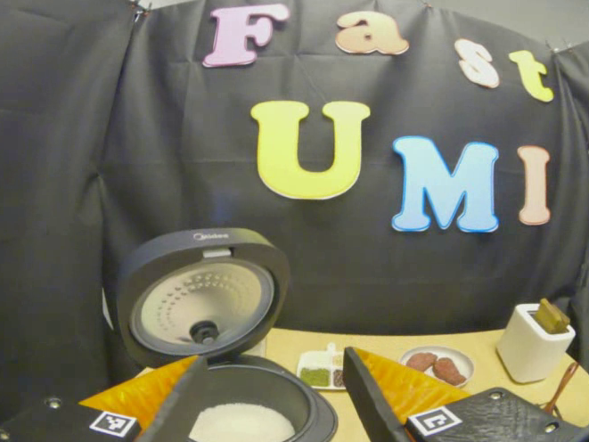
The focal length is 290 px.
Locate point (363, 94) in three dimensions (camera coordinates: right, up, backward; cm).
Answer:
(22.6, 45.8, -81.4)

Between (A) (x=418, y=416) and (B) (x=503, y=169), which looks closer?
(A) (x=418, y=416)

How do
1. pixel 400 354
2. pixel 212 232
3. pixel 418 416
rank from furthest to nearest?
pixel 400 354
pixel 212 232
pixel 418 416

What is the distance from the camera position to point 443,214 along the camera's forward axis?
82.7 centimetres

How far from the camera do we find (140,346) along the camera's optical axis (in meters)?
0.32

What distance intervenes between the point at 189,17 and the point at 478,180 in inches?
51.53

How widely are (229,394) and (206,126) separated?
0.85 m

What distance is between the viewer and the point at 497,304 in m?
0.84

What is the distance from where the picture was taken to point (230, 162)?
2.813 ft

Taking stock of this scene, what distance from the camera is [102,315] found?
81.7 centimetres

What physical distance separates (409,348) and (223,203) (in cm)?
77.7

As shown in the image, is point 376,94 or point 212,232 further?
point 376,94

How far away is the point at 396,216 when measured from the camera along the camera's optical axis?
83.9cm

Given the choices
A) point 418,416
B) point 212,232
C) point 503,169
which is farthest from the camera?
point 503,169

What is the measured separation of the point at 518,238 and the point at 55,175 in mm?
1602

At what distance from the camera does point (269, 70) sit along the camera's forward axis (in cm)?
82.7

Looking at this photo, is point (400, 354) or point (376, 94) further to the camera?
point (376, 94)

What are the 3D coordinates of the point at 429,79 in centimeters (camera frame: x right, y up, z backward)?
(47.7, 55.1, -79.2)

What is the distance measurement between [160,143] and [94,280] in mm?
597

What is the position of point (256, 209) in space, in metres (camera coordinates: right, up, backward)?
(-0.117, 0.039, -0.865)

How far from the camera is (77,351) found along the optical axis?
664mm

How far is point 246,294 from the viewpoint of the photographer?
0.41 m

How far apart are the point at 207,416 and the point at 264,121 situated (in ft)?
2.89
